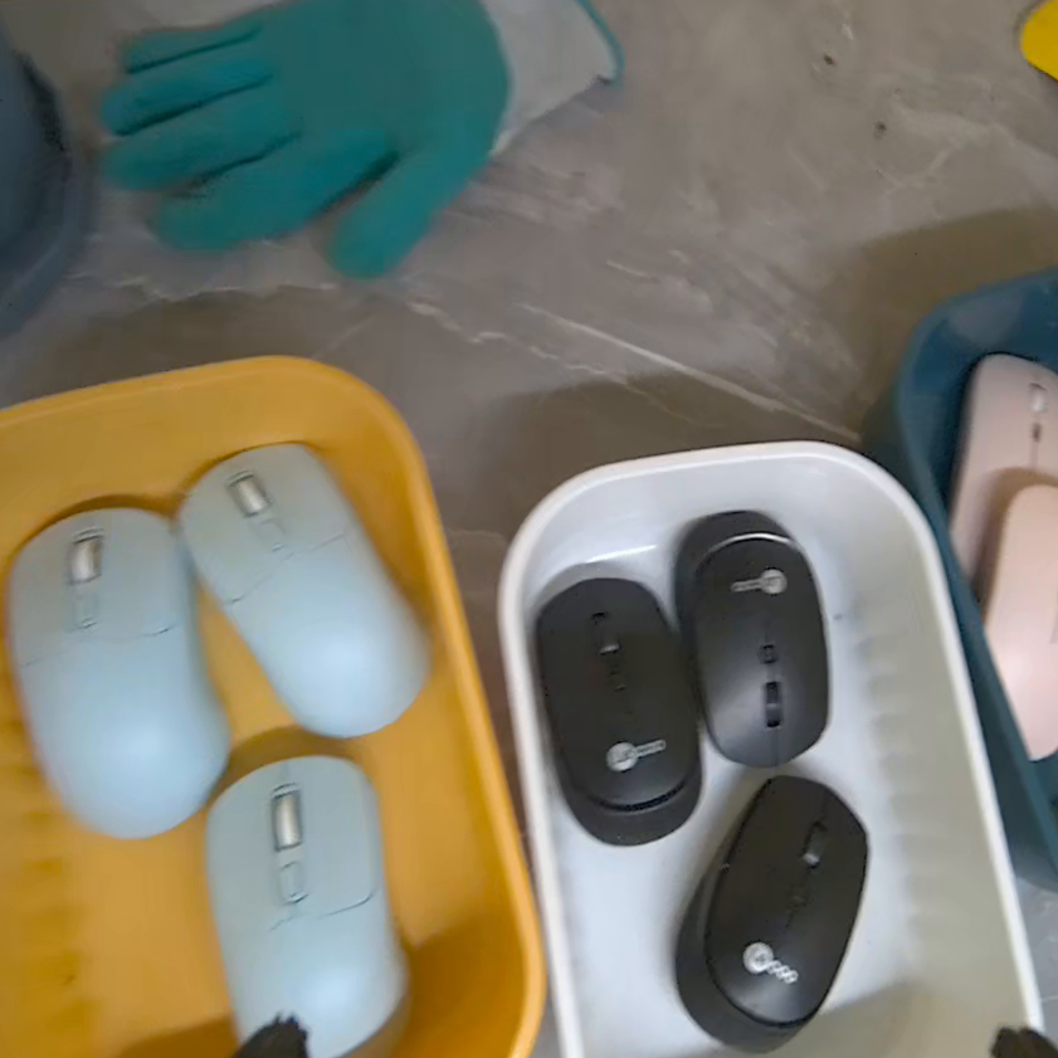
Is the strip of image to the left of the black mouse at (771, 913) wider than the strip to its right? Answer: Yes
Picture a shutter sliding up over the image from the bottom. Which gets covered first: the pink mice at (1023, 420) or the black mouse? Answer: The black mouse
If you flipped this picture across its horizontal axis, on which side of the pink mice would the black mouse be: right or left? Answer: Left
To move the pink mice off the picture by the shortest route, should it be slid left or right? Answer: Right
